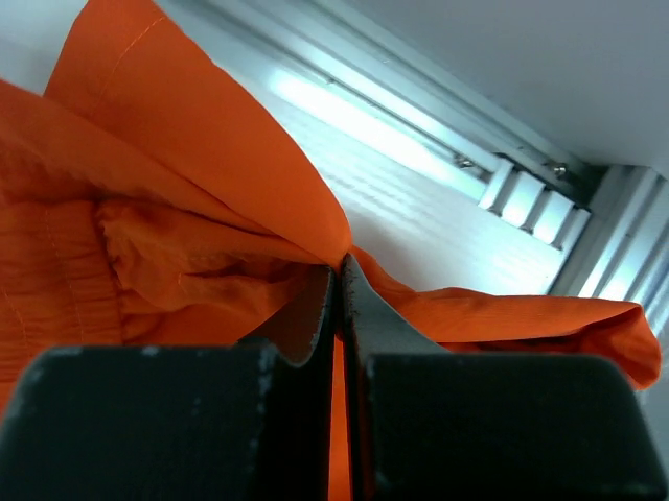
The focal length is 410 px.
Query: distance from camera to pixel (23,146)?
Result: 6.8 inches
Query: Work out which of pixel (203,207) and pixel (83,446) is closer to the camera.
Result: pixel (83,446)
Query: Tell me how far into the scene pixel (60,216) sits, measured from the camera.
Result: 7.4 inches
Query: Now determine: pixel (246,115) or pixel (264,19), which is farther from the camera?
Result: pixel (264,19)
